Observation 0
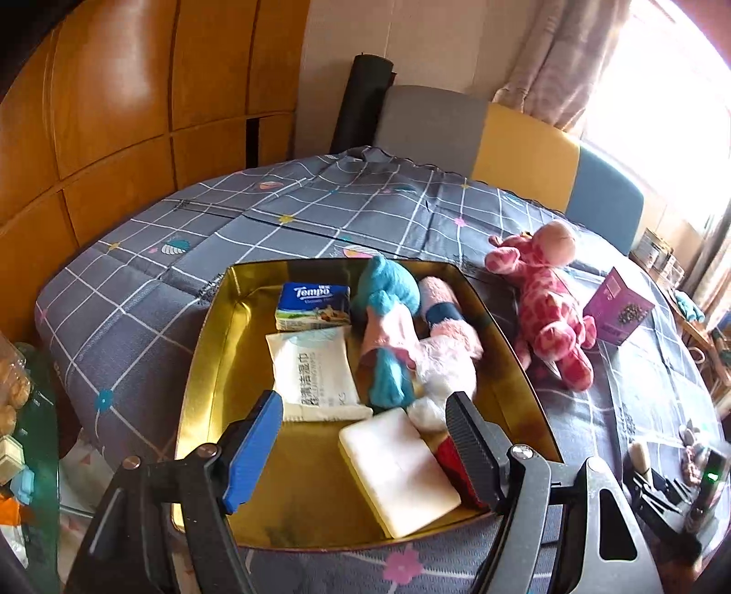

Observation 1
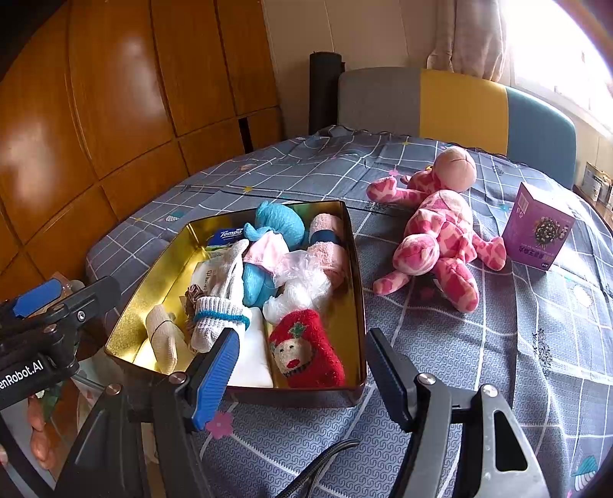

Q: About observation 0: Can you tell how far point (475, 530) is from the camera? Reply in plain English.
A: Somewhere near 16.3 centimeters.
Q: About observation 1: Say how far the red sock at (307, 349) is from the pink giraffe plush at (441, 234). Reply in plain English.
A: Close to 18.7 centimeters.
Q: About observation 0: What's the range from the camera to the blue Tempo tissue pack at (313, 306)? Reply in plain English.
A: The depth is 27.6 centimeters.
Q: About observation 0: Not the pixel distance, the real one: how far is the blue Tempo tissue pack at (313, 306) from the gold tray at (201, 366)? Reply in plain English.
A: approx 12.3 centimeters
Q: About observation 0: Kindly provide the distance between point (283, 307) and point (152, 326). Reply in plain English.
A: Close to 17.3 centimeters.
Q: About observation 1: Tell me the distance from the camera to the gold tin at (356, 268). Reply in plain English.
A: The gold tin at (356, 268) sits about 22.8 centimeters away.
